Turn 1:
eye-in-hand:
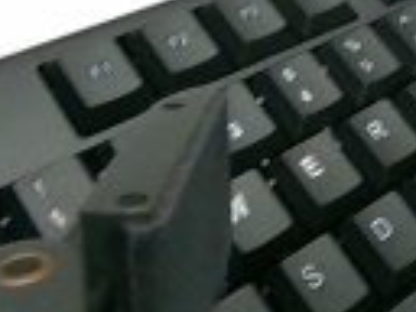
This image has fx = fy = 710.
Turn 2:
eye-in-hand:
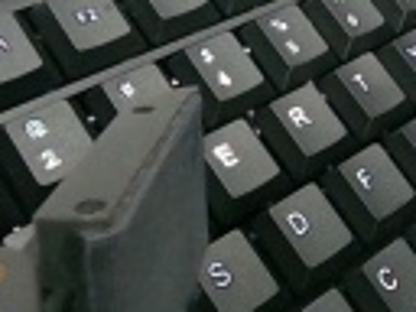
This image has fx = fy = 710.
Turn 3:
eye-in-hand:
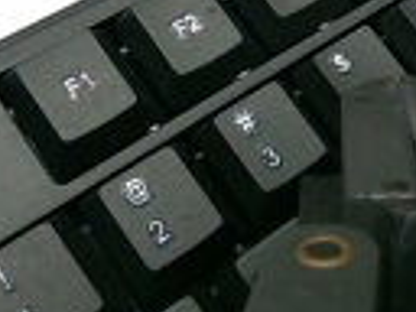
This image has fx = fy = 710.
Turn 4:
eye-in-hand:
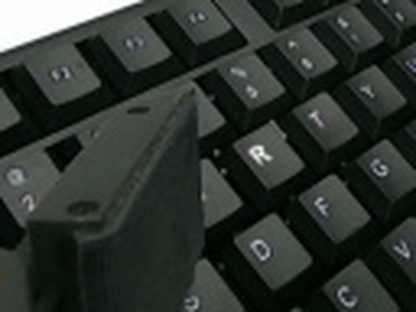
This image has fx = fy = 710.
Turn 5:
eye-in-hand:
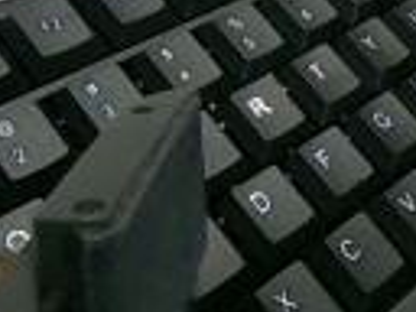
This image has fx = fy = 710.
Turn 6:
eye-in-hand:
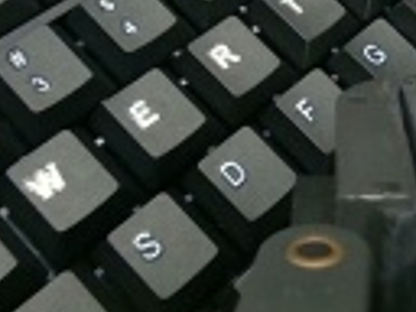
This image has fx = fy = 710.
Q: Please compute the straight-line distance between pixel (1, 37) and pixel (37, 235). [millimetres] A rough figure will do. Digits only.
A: 38
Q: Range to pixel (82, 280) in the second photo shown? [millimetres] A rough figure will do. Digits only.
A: 71
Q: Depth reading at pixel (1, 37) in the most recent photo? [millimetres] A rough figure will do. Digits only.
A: 135
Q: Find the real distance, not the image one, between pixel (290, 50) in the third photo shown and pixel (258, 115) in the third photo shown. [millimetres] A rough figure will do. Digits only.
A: 14
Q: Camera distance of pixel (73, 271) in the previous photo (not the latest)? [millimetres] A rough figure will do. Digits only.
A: 75
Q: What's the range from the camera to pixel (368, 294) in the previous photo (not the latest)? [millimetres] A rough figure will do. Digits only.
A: 143
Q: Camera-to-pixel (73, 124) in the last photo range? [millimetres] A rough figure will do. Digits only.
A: 130
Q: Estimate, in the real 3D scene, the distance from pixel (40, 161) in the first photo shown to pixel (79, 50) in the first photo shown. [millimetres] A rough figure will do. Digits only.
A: 25
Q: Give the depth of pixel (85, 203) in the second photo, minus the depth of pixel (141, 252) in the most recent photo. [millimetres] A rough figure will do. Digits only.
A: -44
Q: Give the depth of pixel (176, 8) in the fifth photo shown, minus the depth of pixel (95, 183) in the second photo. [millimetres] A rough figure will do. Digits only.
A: 95
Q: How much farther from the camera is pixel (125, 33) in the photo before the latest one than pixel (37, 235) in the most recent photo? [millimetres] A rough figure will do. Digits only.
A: 43
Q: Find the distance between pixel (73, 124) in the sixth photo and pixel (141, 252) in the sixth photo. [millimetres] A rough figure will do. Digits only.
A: 27
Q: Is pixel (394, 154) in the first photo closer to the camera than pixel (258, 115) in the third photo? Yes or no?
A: No
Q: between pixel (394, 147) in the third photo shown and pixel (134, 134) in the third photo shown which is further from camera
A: pixel (134, 134) in the third photo shown
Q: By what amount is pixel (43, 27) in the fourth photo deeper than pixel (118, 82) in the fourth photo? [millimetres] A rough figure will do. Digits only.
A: 30
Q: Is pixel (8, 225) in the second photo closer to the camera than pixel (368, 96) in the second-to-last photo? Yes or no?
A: Yes
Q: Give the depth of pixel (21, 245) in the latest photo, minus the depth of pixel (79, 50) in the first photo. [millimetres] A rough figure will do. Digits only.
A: -32
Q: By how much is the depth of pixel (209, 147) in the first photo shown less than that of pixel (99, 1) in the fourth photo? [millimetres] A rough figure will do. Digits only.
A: 120
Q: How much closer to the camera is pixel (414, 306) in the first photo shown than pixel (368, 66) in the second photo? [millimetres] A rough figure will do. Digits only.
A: 23
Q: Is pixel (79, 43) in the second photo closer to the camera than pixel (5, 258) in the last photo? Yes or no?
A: No
